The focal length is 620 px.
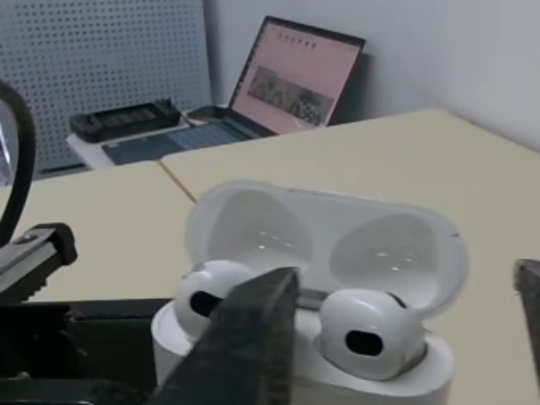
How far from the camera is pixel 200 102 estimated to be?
1444mm

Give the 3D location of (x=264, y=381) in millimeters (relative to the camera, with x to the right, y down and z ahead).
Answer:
(-1, 20, 67)

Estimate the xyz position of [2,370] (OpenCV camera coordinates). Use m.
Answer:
(-0.063, 0.040, 0.156)

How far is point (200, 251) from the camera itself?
4.38 inches

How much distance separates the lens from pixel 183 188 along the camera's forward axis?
64.8 cm

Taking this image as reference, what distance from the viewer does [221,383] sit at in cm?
6.5

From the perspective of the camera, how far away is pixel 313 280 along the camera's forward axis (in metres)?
0.11

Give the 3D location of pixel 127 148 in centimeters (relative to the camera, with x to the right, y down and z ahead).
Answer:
(-23.6, -9.0, 109.1)

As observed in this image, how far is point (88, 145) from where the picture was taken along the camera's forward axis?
44.66 inches

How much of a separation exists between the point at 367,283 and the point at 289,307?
0.061ft

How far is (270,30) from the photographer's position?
1.05m

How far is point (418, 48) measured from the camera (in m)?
0.87

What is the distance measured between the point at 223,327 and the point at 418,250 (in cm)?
4.2

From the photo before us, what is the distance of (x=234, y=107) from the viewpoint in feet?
3.65
